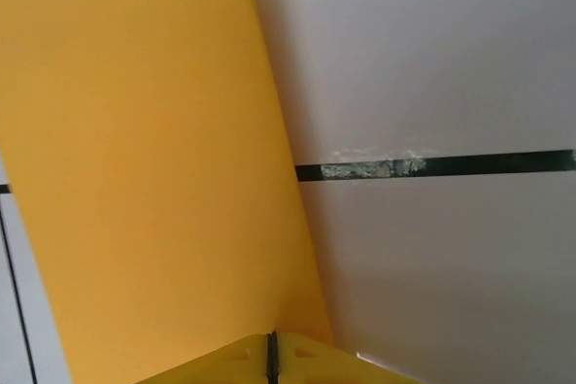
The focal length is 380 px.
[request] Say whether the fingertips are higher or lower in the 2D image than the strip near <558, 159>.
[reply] The fingertips are lower in the 2D image.
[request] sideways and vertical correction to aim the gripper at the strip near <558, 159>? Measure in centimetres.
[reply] Shift 5.3 cm to the right and 4.9 cm up.
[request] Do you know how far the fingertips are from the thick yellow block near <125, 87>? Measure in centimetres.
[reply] 7.8 cm from the fingertips.
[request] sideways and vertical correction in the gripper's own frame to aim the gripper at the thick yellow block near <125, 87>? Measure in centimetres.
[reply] The sideways and vertical offset from the gripper's axis to the thick yellow block near <125, 87> is 3.9 cm to the left and 5.7 cm up.
